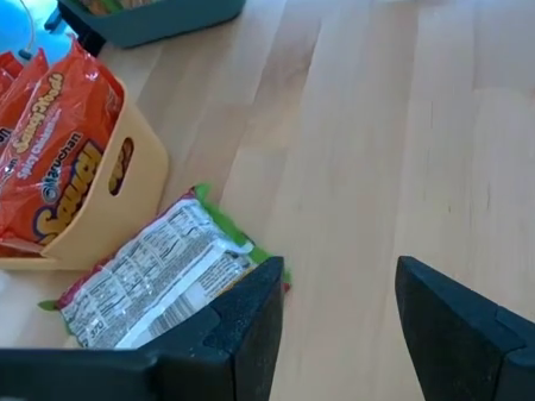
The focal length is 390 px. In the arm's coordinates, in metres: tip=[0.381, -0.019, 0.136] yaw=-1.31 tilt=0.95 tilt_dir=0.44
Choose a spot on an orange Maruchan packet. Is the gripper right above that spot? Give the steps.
Orange Maruchan packet: at (36, 189)
Where the gripper would land: (381, 362)
Error right in the picture ≈ -0.178 m
Error up in the picture ≈ 0.084 m
Picture right, in the arm's axes = (cos(yaw), sin(yaw)) = (cos(-1.31), sin(-1.31)) = (0.258, -0.966)
Picture up, in the arm's axes = (-sin(yaw), cos(yaw)) = (0.966, 0.258)
Move = error right * picture right + error up * picture up = -0.178 * (0.258, -0.966) + 0.084 * (0.966, 0.258) = (0.035, 0.194) m
Goal = tip + move = (0.381, -0.019) + (0.035, 0.194) = (0.416, 0.175) m
Distance to move = sqrt(0.035^2 + 0.194^2) = 0.197 m
Lined up (within 0.02 m)? 0.197 >= 0.02, so no
